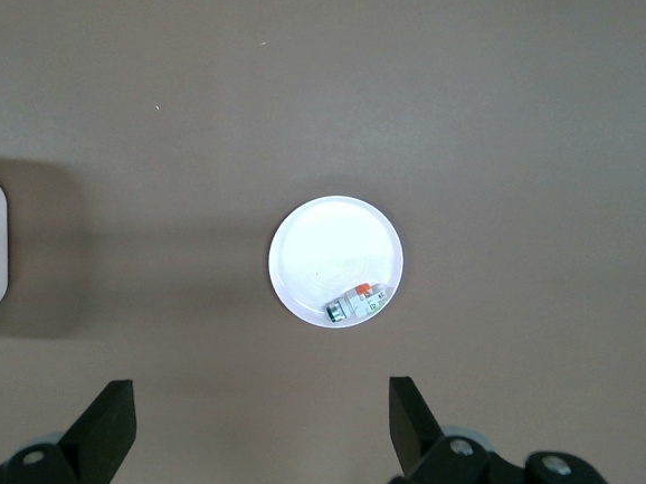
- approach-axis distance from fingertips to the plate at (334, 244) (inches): 17.4
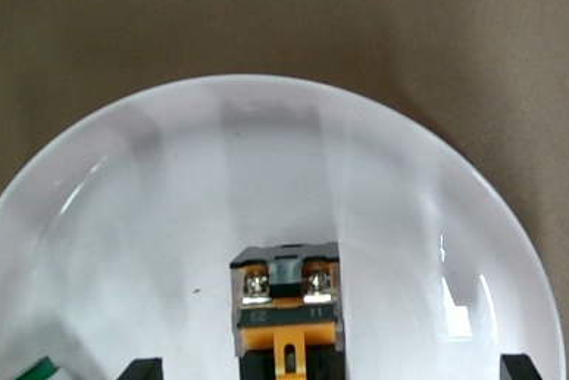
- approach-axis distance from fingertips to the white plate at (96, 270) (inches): 0.8
